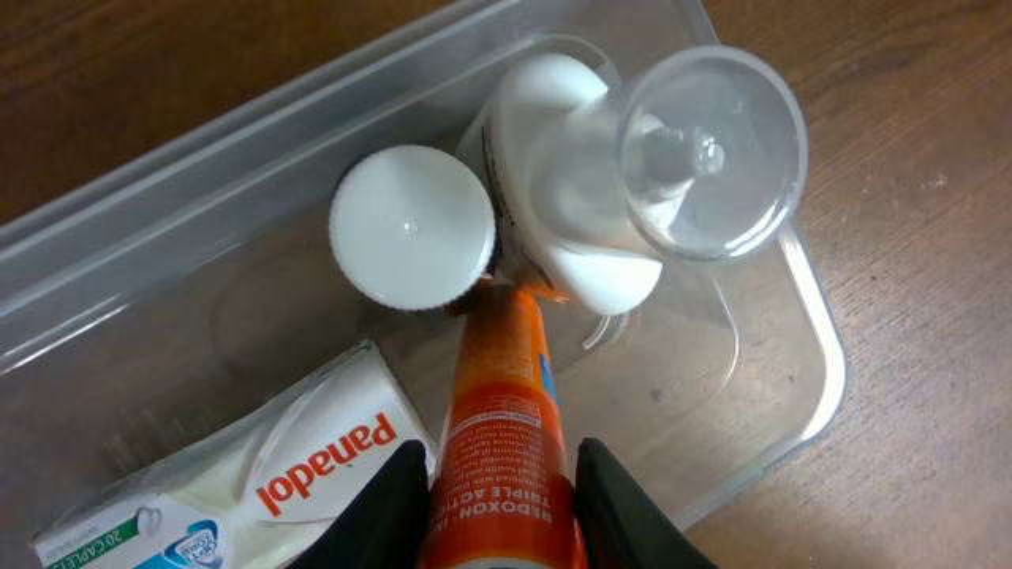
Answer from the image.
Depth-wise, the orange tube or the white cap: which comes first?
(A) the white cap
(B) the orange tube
(B) the orange tube
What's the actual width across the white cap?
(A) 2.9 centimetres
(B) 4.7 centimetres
(A) 2.9 centimetres
